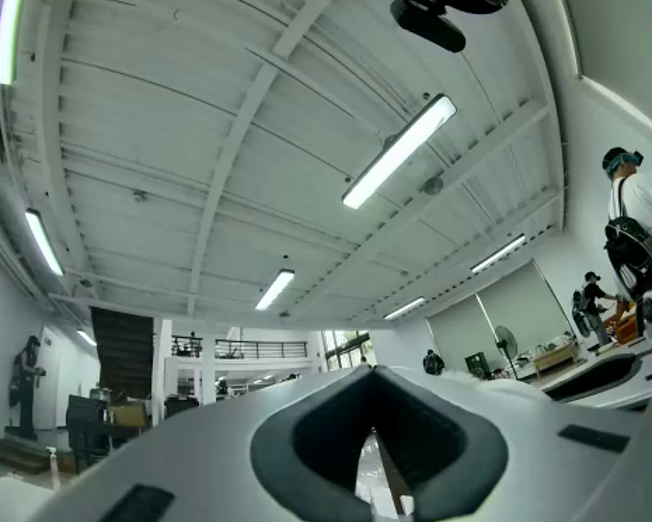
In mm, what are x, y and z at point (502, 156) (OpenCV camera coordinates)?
(2003, -1253, 1783)

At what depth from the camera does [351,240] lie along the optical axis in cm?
284.1

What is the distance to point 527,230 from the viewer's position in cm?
321.6

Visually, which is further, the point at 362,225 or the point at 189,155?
the point at 362,225

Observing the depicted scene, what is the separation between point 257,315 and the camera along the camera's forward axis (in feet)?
14.545

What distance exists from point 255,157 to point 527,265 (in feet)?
19.558

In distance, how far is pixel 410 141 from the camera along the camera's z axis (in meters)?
1.374

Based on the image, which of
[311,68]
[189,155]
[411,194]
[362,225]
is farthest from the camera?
[362,225]

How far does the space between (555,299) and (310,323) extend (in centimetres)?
595.6

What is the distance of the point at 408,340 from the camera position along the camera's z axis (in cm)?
596.1

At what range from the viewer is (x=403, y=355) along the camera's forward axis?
596.0cm

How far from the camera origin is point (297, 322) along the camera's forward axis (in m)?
4.875

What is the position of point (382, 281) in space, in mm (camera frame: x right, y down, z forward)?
(1107, 412, 4099)

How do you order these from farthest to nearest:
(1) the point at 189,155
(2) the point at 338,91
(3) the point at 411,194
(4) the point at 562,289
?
(4) the point at 562,289 > (3) the point at 411,194 > (1) the point at 189,155 > (2) the point at 338,91

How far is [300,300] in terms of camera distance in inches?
163.44

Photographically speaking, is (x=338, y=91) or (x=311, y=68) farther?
(x=338, y=91)

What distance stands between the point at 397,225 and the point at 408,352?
4.995 m

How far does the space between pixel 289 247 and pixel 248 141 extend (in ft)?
4.813

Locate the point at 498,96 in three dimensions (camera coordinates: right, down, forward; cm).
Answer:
(150.4, -155.7, 123.9)

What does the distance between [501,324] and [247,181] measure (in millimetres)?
6063

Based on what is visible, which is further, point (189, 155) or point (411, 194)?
point (411, 194)

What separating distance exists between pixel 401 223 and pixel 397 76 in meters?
1.560

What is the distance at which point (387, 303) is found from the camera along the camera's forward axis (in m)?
5.062
